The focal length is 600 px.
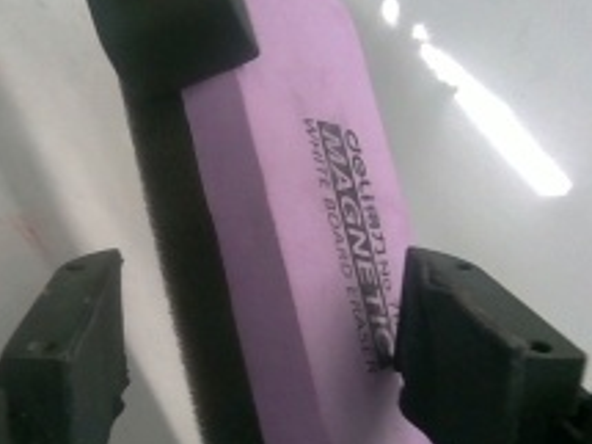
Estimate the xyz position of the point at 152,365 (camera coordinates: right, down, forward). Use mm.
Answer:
(-45, 45, 183)

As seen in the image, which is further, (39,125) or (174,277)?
(39,125)

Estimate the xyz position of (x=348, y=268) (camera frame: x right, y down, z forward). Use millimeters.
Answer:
(9, 8, 107)

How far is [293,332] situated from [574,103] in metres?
0.157

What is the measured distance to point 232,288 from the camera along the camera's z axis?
0.332 ft

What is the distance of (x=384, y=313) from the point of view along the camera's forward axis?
0.121 m

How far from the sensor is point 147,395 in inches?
6.93

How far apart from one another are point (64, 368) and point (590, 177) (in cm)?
18.7

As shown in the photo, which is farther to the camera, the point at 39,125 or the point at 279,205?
the point at 39,125

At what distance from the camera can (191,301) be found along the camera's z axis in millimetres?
102

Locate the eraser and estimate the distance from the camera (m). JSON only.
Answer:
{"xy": [329, 274], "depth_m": 0.110}

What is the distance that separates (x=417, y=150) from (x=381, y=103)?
2.3 centimetres

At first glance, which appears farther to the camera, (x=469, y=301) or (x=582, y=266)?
(x=582, y=266)

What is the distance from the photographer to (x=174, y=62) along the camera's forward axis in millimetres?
99

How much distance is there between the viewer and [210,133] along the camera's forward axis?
10.2cm

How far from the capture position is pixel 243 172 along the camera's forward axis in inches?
4.00

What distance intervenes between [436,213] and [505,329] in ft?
0.464

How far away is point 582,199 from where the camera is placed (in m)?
0.206
